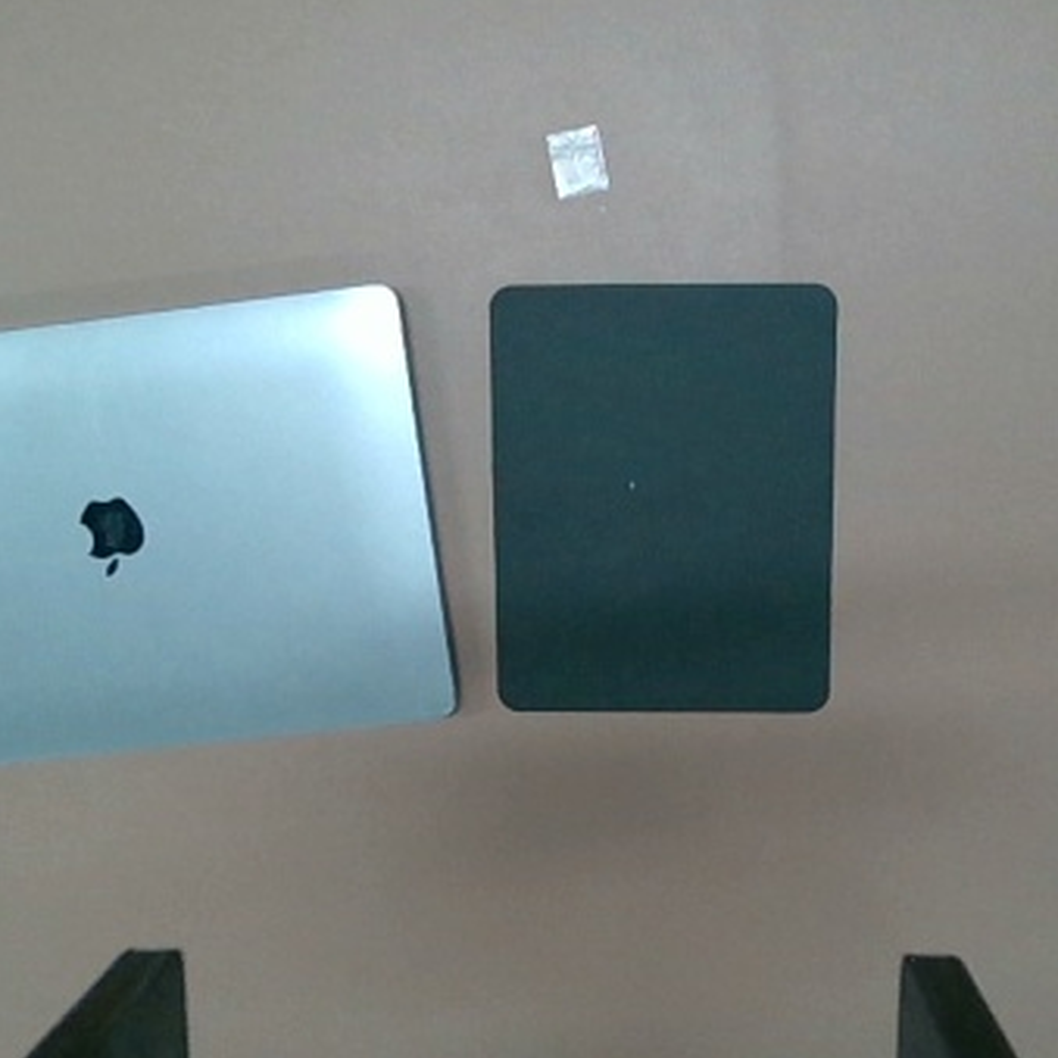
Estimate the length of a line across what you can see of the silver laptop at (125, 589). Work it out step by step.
Physical size ~ 21.1 cm
Edge pixels: (92, 324), (146, 748)
Apparent size = sqrt((146 - 92)**2 + (748 - 324)**2) = 427 px
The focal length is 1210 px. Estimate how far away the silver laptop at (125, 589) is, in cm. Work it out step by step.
Depth = focal length * physical size / apparent size = 1210 * 21.1 / 427 = 59.8 cm
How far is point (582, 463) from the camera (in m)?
0.580
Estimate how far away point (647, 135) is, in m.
0.556
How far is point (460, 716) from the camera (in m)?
0.602
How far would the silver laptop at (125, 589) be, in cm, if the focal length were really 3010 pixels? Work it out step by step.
Depth = focal length * physical size / apparent size = 3010 * 21.1 / 427 = 148.7 cm
